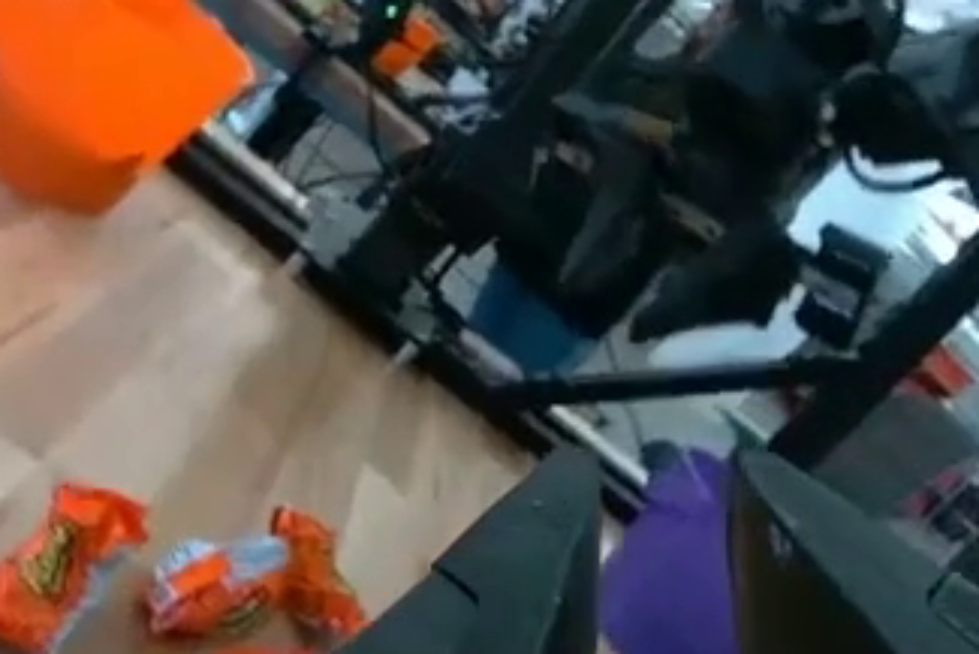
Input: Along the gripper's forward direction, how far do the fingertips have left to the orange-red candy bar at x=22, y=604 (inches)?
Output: 6
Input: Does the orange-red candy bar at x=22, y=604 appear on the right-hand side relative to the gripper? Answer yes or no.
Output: no
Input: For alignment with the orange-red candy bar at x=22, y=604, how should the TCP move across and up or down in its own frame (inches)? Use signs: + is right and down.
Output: [-7, 5]
